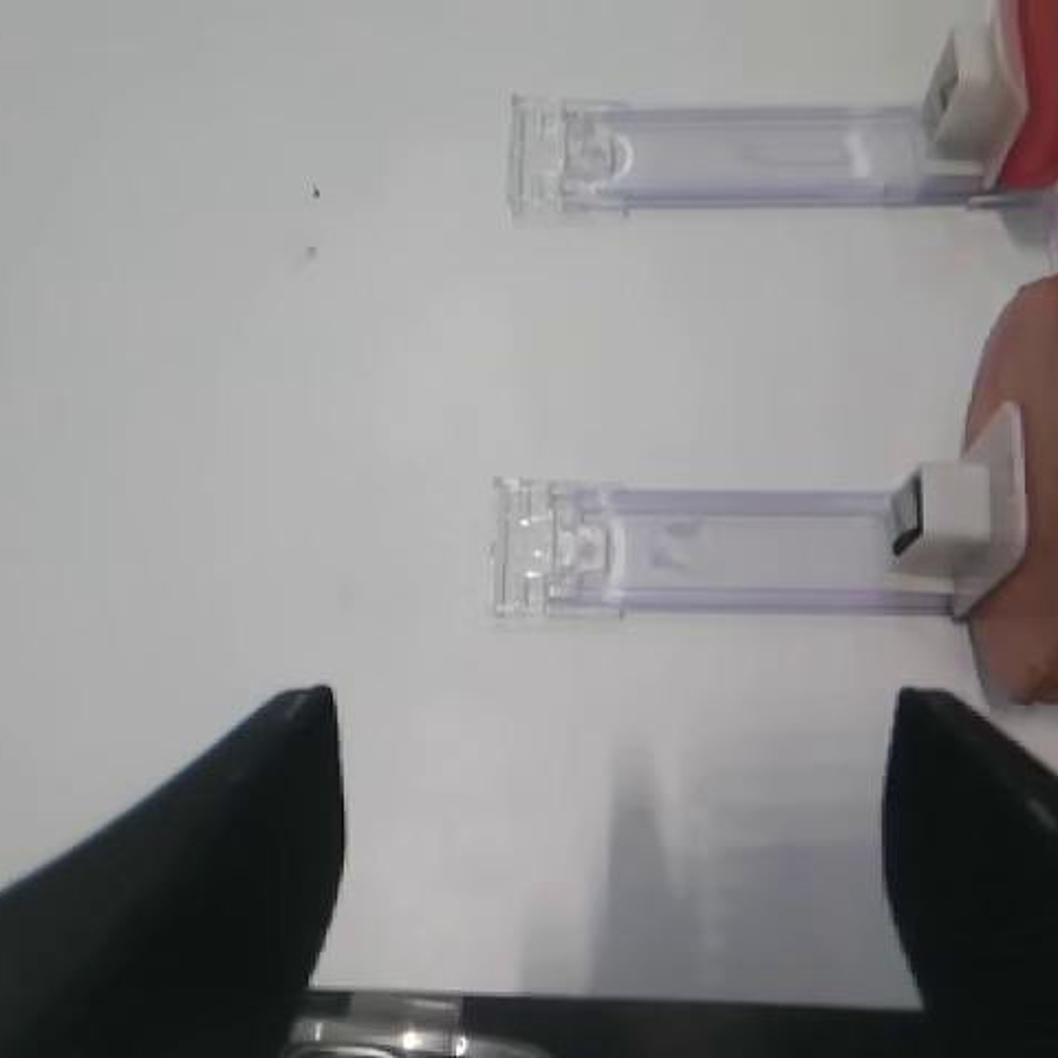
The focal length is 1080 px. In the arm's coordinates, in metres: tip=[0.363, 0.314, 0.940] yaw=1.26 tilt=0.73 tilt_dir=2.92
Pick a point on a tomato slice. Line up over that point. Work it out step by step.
Tomato slice: at (1054, 91)
Spot straight below the gripper: (651, 815)
Offset right in the image: about 0.106 m
Offset up in the image: about 0.171 m
Image right, in the arm's axes = (cos(yaw), sin(yaw)) = (cos(1.26), sin(1.26)) = (0.306, 0.952)
Image up, in the arm's axes = (-sin(yaw), cos(yaw)) = (-0.952, 0.306)
Move = offset right * image right + offset up * image up = 0.106 * (0.306, 0.952) + 0.171 * (-0.952, 0.306) = (-0.130, 0.153) m
Goal = tip + move = (0.363, 0.314) + (-0.130, 0.153) = (0.233, 0.467) m
Distance to move = sqrt((-0.130)^2 + 0.153^2) = 0.201 m
Lined up before moving (within 0.02 m)? 0.201 >= 0.02, so no
